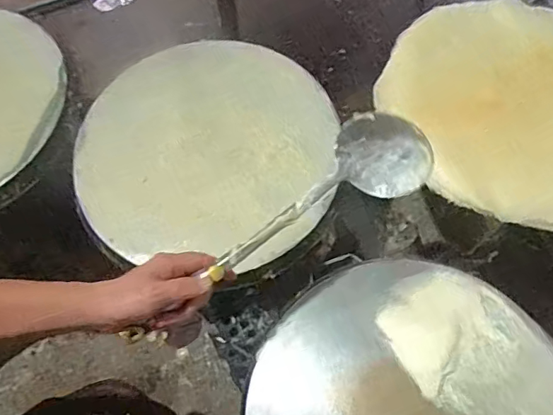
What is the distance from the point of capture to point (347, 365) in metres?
0.621

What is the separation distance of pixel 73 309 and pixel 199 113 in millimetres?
384

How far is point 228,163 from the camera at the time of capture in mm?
724

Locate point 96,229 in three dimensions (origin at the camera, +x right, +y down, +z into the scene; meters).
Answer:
(-0.248, 0.030, 0.698)

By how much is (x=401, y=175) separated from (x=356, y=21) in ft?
5.270

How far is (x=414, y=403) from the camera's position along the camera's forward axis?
596mm

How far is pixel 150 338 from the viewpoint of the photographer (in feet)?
4.661

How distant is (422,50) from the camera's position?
762mm

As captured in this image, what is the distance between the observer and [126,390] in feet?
2.977

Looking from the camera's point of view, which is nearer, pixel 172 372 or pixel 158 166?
pixel 158 166

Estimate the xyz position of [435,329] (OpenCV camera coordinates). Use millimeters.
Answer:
(195, 150, 620)

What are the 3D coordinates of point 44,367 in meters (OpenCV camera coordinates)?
(-0.646, 0.444, 1.408)

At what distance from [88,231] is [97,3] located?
4.888 feet

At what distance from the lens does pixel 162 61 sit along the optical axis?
80.5cm

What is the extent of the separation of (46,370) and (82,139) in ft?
3.035

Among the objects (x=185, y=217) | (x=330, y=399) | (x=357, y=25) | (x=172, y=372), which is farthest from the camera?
(x=357, y=25)

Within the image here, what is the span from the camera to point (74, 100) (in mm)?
798

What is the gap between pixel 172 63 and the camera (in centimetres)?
80.1

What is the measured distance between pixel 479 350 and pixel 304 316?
216 millimetres

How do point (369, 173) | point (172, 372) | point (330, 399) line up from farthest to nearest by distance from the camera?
point (172, 372) > point (330, 399) > point (369, 173)

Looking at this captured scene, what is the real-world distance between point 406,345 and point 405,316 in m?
0.036

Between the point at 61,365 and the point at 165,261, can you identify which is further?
the point at 61,365

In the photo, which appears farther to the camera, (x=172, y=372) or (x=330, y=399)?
(x=172, y=372)
